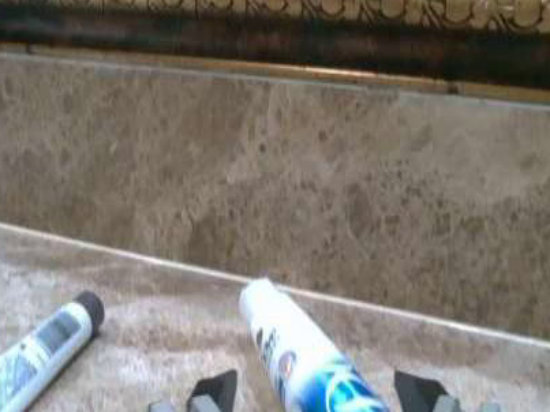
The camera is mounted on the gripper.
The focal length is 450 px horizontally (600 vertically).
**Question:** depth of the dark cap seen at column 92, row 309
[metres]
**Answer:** About 0.29 metres.

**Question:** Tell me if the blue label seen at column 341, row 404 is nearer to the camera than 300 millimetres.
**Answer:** Yep.

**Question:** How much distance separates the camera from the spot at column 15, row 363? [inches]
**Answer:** About 10 inches.

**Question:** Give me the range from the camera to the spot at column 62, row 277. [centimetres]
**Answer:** About 36 centimetres.

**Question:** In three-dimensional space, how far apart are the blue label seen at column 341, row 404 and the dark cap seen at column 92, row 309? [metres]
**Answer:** About 0.18 metres.

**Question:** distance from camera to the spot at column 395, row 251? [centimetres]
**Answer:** About 32 centimetres.

